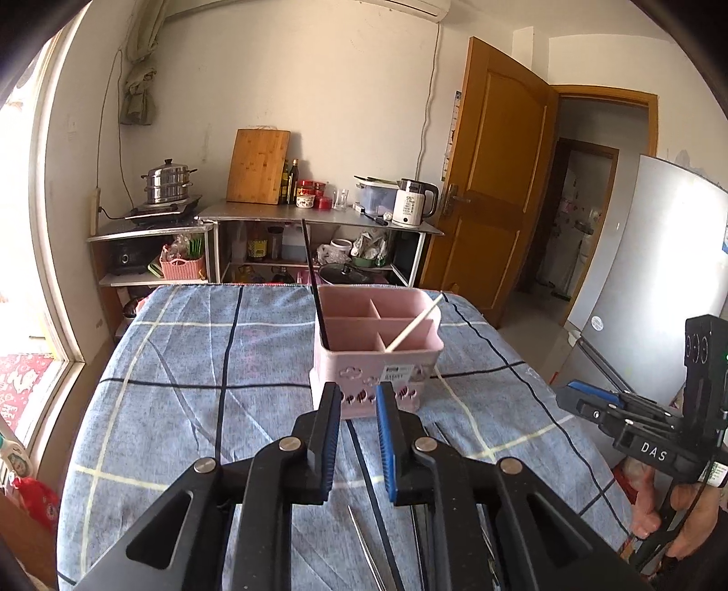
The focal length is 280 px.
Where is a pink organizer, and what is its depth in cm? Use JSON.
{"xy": [362, 318], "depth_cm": 32.8}
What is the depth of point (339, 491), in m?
0.255
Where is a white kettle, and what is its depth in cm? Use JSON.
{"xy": [408, 214], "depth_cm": 128.3}
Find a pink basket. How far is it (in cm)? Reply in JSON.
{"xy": [178, 269], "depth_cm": 109.9}
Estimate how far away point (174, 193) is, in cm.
104.3
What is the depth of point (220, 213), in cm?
110.6
